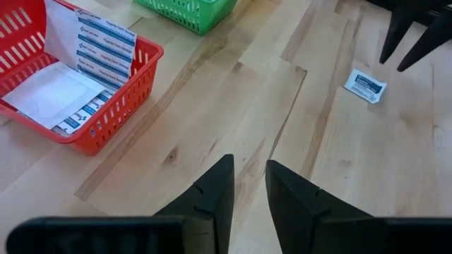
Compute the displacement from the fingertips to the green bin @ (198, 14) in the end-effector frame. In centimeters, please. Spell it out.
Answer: left by five centimetres, up by nine centimetres, forward by twenty-one centimetres
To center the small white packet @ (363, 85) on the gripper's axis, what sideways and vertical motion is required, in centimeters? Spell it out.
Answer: right by eighteen centimetres, up by zero centimetres
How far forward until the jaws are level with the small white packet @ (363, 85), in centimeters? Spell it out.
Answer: twenty-two centimetres
